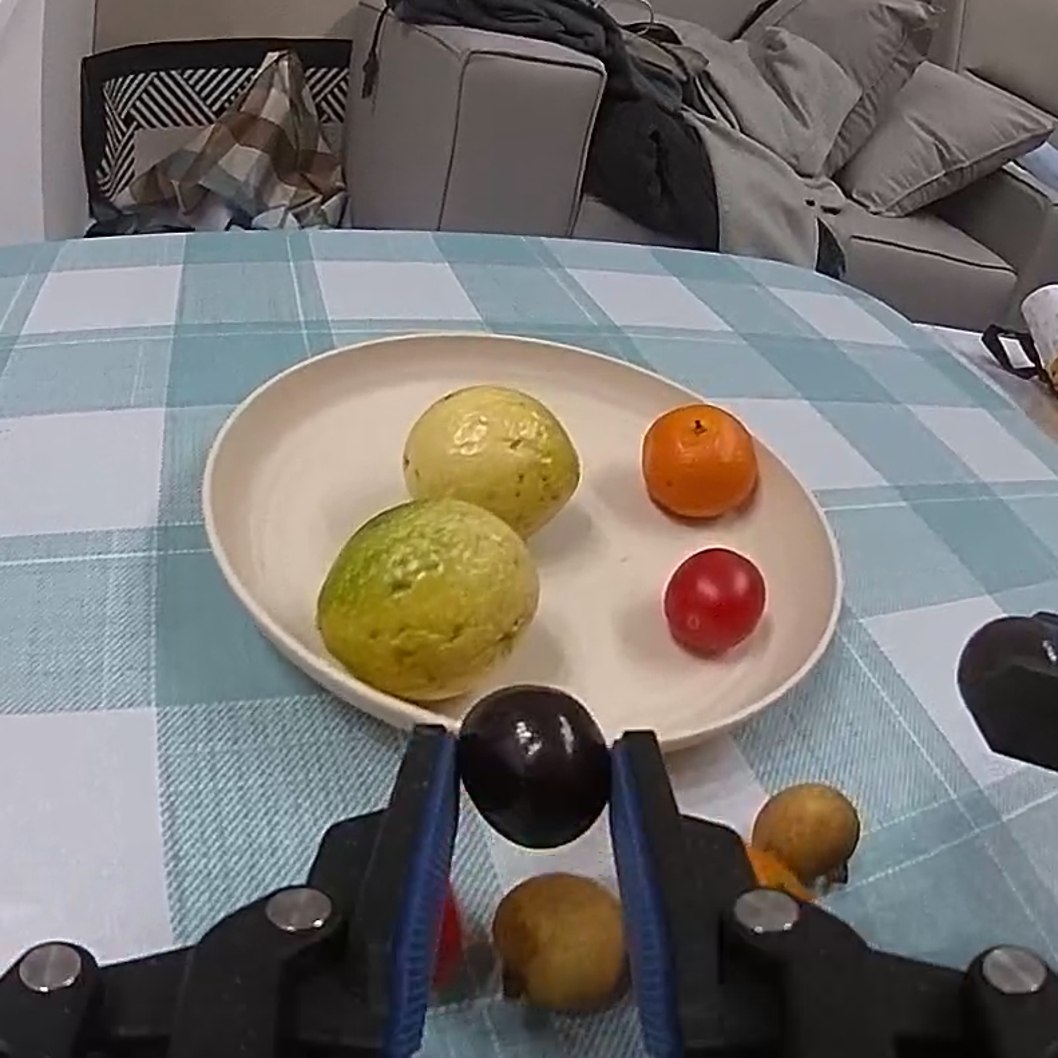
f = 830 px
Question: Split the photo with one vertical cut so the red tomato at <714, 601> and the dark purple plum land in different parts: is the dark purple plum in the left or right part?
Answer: left

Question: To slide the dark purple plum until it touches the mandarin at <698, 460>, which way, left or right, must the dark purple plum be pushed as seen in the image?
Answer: right

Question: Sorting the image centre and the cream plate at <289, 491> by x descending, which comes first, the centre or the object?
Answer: the centre

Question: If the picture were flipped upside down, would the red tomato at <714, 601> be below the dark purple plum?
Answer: yes

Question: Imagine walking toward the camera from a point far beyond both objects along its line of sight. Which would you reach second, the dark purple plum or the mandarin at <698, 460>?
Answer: the dark purple plum

